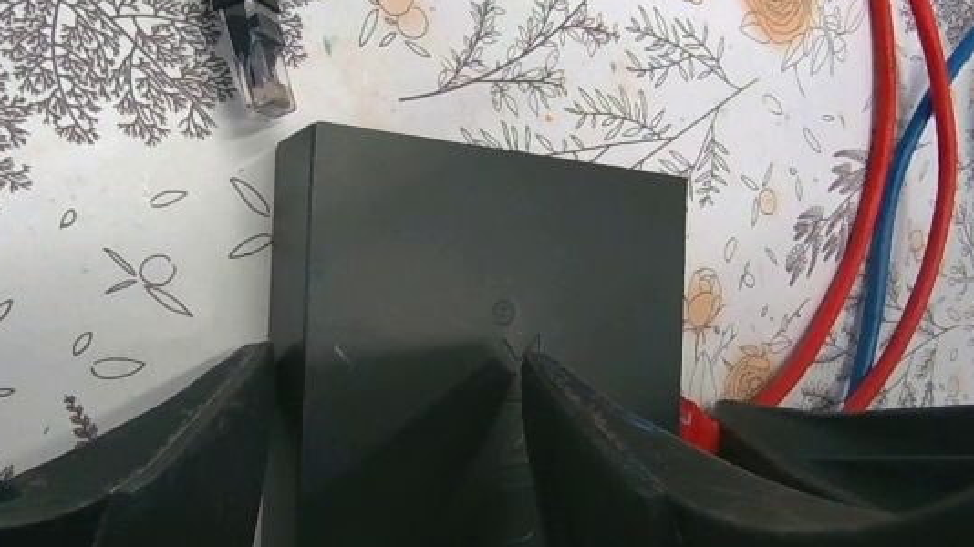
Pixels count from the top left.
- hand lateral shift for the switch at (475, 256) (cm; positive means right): 1.6
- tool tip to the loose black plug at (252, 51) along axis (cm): 4.3
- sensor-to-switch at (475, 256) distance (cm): 15.3
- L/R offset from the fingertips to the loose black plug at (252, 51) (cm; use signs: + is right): -2.9
